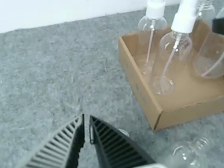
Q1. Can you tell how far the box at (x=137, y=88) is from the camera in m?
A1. About 0.247 m

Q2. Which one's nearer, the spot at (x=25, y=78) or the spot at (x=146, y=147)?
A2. The spot at (x=146, y=147)

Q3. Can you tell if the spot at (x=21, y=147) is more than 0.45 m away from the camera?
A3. Nope

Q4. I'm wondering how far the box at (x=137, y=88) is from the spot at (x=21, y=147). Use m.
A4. About 0.167 m

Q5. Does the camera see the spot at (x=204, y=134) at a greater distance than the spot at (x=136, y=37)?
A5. Nope

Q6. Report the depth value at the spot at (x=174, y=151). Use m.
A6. About 0.217 m

